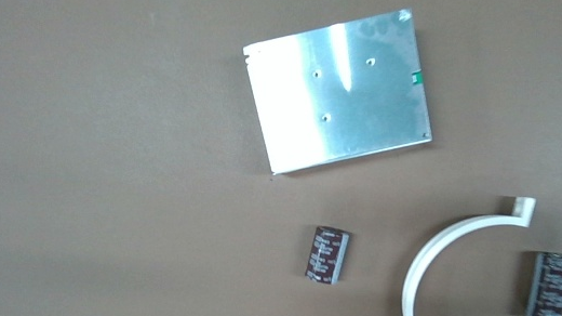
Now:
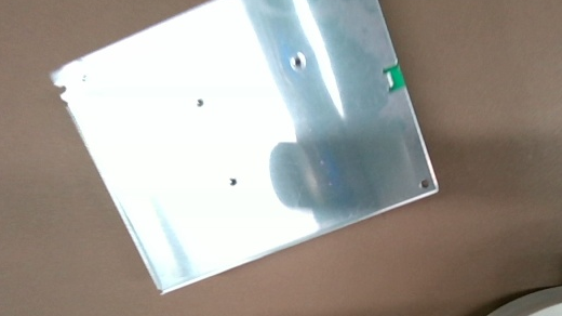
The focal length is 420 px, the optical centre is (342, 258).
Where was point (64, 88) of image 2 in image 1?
[248, 56]
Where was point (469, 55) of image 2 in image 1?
[458, 74]
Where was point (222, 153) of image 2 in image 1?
[322, 102]
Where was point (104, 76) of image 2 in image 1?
[270, 53]
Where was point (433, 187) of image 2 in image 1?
[429, 137]
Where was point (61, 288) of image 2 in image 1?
[200, 172]
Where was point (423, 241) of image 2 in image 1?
[418, 175]
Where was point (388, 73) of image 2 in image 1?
[414, 75]
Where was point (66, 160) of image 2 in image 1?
[222, 96]
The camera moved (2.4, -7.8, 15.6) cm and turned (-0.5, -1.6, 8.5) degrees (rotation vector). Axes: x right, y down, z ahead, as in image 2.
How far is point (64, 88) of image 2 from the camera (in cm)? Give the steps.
Same point in image 1: (248, 56)
Lens distortion: small
With the camera's turn undone = (248, 56) rotated by (0.5, 1.6, -8.5) degrees = (231, 68)
Disparity in x = 231 − 64 = 167 px
Pixels from centre = 231 − 342 = -111 px
Depth = (focal length × move right − pixels from centre × move ahead) / disparity = (420 × 2.4 − (-111) × 15.6) / 167 = (1008 − (-1731.6)) / 167 = 2739.6 / 167 = 16.4 cm
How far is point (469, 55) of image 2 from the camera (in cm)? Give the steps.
Same point in image 1: (458, 74)
Lens distortion: small
With the camera's turn undone = (458, 74) rotated by (0.5, 1.6, -8.5) degrees = (442, 52)
Disparity in x = 442 − 469 = -27 px
Pixels from centre = 442 − 342 = 100 px
Depth = (focal length × move right − pixels from centre × move ahead) / disparity = (420 × 2.4 − 100 × 15.6) / (-27) = (1008 − 1560) / (-27) = -552 / (-27) = 20.4 cm
